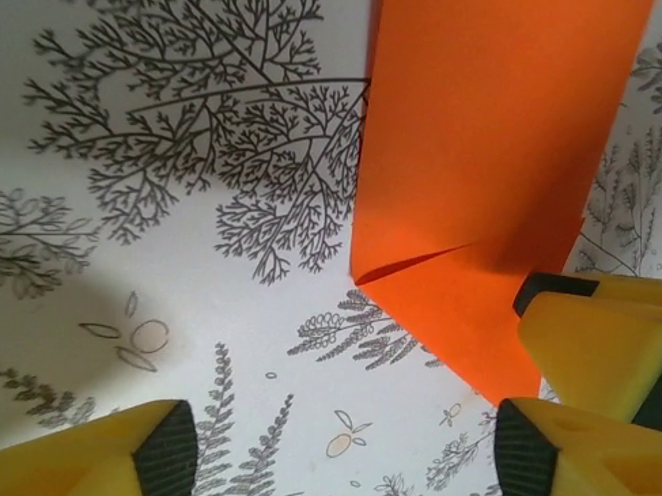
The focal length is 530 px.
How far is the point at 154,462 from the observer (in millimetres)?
77

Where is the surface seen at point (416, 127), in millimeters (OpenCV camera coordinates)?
(20, -28, 120)

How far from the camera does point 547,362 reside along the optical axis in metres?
0.137

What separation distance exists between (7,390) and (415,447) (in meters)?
0.128

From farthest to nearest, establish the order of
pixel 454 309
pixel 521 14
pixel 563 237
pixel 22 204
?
pixel 563 237 > pixel 454 309 > pixel 521 14 > pixel 22 204

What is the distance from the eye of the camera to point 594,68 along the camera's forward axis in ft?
0.497

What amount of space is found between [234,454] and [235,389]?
1.9cm

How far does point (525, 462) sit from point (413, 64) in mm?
80

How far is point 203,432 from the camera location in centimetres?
12.0

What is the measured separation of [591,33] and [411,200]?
73 millimetres

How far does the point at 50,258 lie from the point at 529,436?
0.261 ft

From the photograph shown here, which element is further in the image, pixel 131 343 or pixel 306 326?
pixel 306 326

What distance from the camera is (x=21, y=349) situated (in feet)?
0.291

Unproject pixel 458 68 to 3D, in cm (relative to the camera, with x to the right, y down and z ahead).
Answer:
(2.9, -4.1, 12.0)

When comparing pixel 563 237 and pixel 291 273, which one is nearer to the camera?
pixel 291 273

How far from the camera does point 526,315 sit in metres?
0.146

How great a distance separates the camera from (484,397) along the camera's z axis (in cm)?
19.3

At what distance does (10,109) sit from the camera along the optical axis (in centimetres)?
7.4

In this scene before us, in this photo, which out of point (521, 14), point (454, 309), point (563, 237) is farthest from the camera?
point (563, 237)

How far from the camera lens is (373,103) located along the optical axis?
0.112 m

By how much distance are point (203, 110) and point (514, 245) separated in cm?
10.9

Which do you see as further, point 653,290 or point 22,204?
point 653,290

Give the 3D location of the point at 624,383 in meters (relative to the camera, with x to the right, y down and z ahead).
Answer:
(0.066, 0.031, 0.119)
